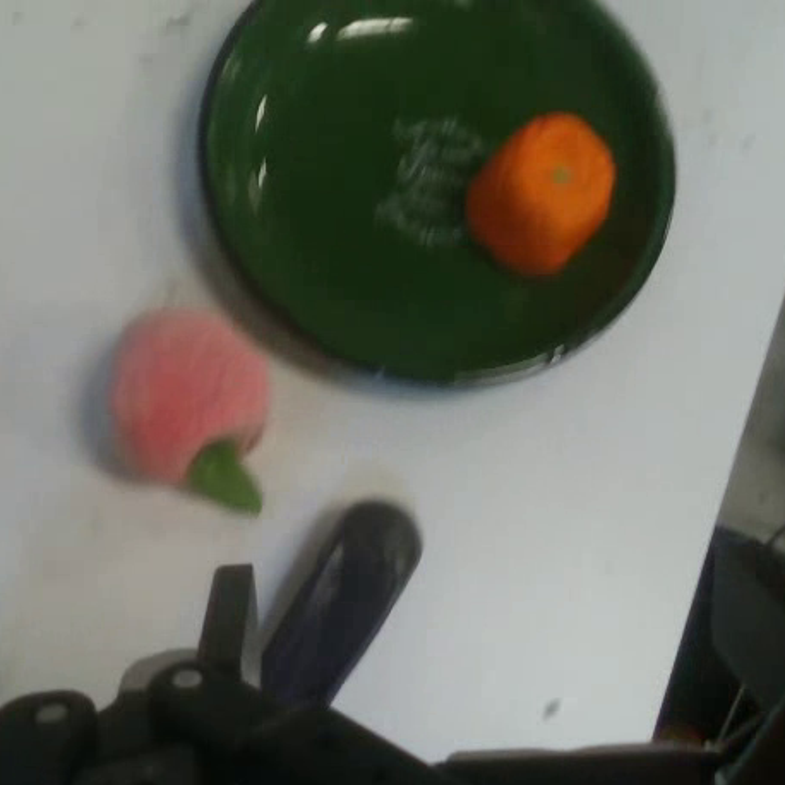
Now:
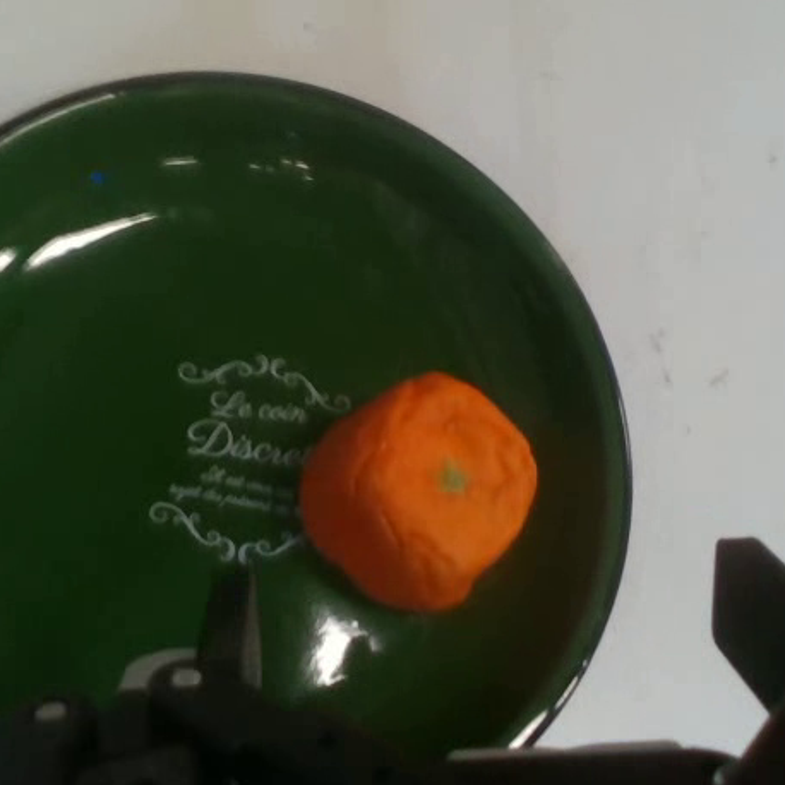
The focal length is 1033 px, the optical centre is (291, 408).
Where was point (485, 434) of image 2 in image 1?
[584, 149]
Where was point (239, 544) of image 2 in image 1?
[430, 228]
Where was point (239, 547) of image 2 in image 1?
[430, 230]
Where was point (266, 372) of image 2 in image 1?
[448, 127]
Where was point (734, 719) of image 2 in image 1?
[737, 347]
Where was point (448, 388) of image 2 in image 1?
[562, 122]
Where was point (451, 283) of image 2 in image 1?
[569, 71]
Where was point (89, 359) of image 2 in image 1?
[341, 115]
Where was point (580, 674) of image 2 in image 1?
[633, 295]
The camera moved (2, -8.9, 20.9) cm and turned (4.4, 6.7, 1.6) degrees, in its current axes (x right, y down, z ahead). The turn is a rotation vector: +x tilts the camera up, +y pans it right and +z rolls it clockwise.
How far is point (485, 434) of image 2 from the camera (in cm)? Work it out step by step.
Match in image 1: (584, 149)
Lens distortion: small
Corrected for the turn = (584, 149) rotated by (-4.4, -6.7, -1.6) degrees = (448, 231)
Shift in y = 231 - 434 = -203 px
Pixels from centre = 231 - 408 = -177 px
Depth = (focal length × move down - pixels from centre × move ahead) / shift = (1033 × (-8.9) - (-177) × 20.9) / (-203) = (-9193.7 - (-3699.3)) / (-203) = -5494.4 / (-203) = 27.1 cm
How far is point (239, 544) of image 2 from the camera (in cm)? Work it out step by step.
Match in image 1: (430, 228)
Lens distortion: small
Corrected for the turn = (430, 228) rotated by (-4.4, -6.7, -1.6) degrees = (304, 308)
Shift in y = 308 - 544 = -236 px
Pixels from centre = 308 - 408 = -100 px
Depth = (focal length × move down - pixels from centre × move ahead) / shift = (1033 × (-8.9) - (-100) × 20.9) / (-236) = (-9193.7 - (-2090)) / (-236) = -7103.7 / (-236) = 30.1 cm
